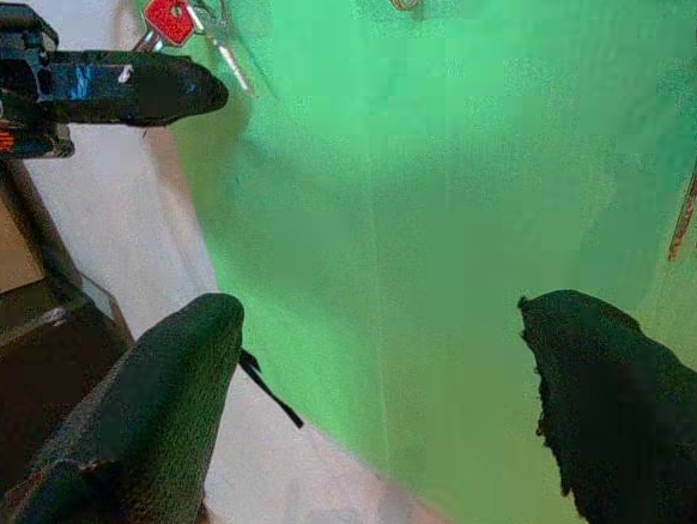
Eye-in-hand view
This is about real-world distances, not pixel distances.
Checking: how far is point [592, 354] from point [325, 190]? 0.160 metres
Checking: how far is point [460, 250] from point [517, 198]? 0.034 metres
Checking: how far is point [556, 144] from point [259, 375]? 0.304 metres
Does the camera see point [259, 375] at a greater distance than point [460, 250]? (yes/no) Yes
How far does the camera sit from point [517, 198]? 0.158 metres
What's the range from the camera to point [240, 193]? 0.275 metres
